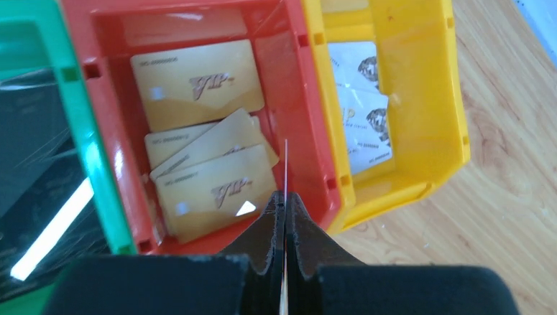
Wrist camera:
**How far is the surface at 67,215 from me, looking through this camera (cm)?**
I'd say 21.0 cm.

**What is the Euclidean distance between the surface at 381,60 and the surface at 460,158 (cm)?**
Approximately 11.5 cm.

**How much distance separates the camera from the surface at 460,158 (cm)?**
I'd say 23.7 cm.

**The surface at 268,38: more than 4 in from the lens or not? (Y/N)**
Y

